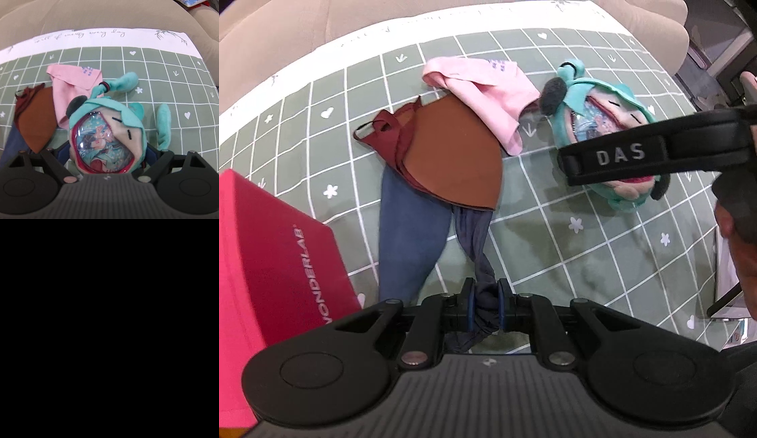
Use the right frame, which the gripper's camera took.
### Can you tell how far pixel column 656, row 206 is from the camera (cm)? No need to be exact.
About 22 cm from the camera.

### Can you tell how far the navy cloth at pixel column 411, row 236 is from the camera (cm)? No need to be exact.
About 17 cm from the camera.

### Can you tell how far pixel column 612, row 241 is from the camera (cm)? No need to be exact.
About 20 cm from the camera.

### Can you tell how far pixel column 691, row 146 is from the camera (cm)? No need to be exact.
About 6 cm from the camera.

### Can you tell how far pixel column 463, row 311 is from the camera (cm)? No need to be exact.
About 10 cm from the camera.

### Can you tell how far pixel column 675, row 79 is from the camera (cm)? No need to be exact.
About 92 cm from the camera.

